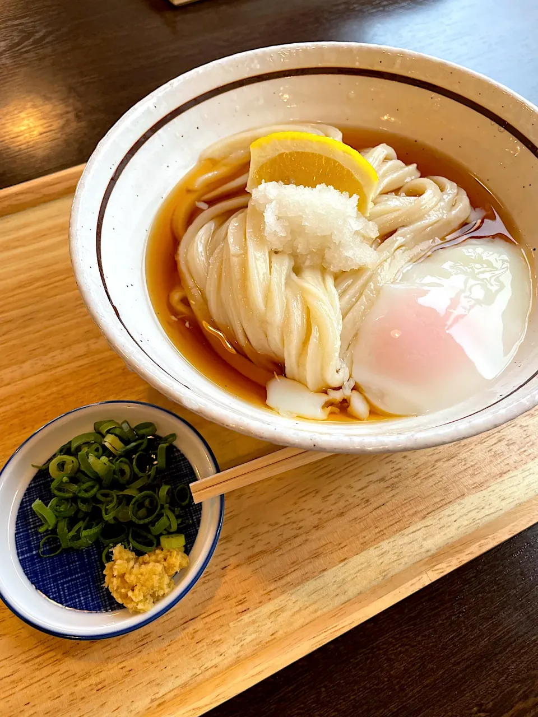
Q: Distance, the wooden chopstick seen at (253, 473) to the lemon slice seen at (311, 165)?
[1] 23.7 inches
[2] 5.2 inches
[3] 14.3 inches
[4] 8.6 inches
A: [2]
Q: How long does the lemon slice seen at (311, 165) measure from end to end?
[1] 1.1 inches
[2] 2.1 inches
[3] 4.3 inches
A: [2]
